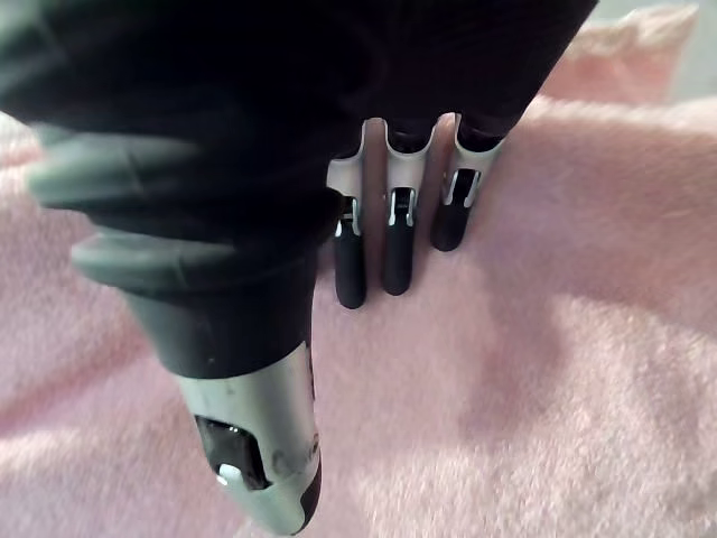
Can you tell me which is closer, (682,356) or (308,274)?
(308,274)

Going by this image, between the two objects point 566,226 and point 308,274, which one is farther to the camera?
point 566,226

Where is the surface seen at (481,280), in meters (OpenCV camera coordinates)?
(0.058, -0.001, 0.150)

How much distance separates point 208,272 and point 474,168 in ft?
0.334

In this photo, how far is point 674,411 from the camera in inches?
5.18

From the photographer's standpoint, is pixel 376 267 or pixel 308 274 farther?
pixel 376 267

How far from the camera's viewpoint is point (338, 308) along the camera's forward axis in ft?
0.498

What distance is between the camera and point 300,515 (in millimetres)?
77

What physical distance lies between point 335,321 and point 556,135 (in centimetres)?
11.8

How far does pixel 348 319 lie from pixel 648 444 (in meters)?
0.128

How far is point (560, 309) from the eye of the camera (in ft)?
0.469

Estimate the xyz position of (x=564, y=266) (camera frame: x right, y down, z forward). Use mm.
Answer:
(89, -7, 142)

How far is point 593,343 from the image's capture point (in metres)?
0.140

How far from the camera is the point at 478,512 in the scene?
0.136 m

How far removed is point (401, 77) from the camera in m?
0.062

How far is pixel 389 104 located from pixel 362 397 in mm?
116

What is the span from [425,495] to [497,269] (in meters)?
0.100

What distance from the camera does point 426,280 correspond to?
153mm

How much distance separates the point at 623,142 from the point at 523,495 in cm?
14.5

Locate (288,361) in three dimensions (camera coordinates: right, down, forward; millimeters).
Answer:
(-12, 15, 63)

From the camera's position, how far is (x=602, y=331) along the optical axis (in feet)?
0.458
